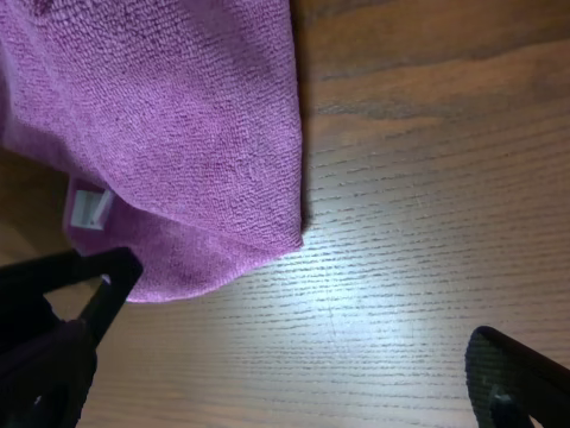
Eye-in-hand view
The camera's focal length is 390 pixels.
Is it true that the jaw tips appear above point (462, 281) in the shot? No.
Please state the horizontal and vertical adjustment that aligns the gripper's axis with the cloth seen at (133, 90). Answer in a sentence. Aligning the claw with the cloth seen at (133, 90) in gripper coordinates takes 5.9 cm left and 5.1 cm up.
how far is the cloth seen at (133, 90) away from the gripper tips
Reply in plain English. Straight-line range from the fingertips to the cloth seen at (133, 90): 11.9 cm.
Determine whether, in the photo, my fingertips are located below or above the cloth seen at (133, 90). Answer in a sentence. In the photo, the fingertips are below the cloth seen at (133, 90).
